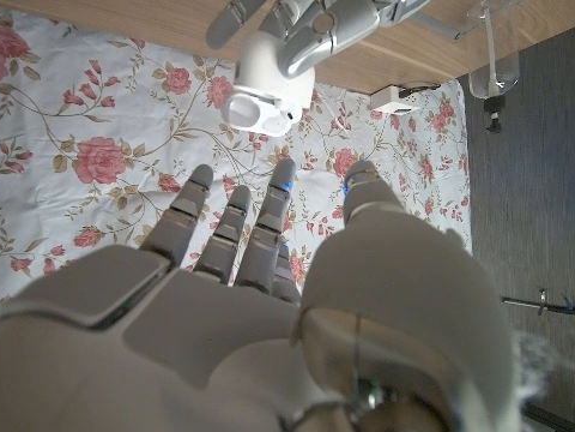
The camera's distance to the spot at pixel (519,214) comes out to 1578mm.
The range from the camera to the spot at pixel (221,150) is 587mm.
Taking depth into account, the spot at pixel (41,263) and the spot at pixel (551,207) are 2126mm apart.
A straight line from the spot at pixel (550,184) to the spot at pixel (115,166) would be 2002mm long.
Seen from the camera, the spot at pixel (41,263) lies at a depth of 428mm.
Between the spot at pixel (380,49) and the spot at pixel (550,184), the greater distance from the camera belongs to the spot at pixel (550,184).
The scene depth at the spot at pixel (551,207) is 1505mm.
